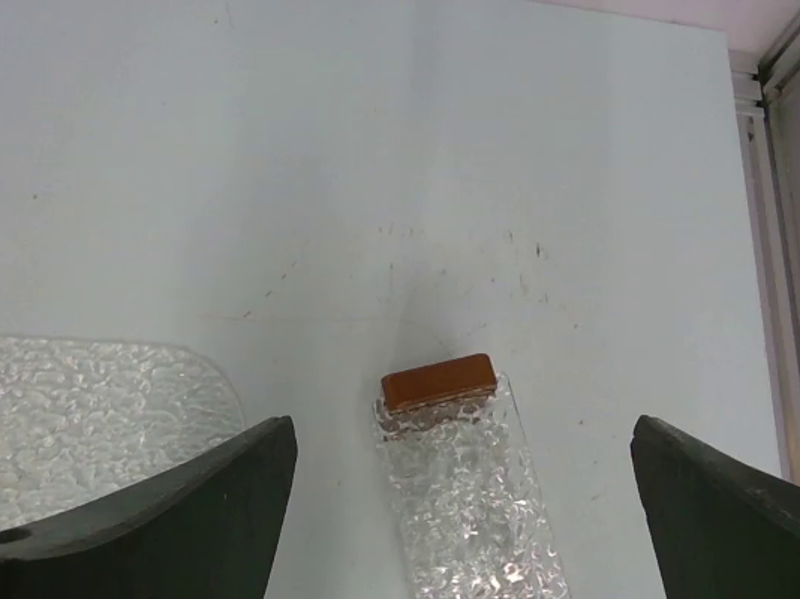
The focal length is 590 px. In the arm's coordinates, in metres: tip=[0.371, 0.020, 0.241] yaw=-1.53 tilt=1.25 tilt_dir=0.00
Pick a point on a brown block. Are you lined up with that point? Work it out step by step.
Brown block: pixel (465, 378)
Where the gripper would land if lowered vertically: (419, 517)
Error right in the image ~ 0.020 m
Error up in the image ~ 0.067 m
Image right, in the arm's axes = (cos(yaw), sin(yaw)) = (cos(-1.53), sin(-1.53)) = (0.041, -0.999)
Image up, in the arm's axes = (-sin(yaw), cos(yaw)) = (0.999, 0.041)
Move = error right * image right + error up * image up = 0.020 * (0.041, -0.999) + 0.067 * (0.999, 0.041) = (0.068, -0.017) m
Goal = tip + move = (0.371, 0.020) + (0.068, -0.017) = (0.439, 0.003) m
Length of the move = sqrt(0.068**2 + (-0.017)**2) = 0.070 m
Lined up (within 0.02 m)? 0.070 >= 0.02, so no
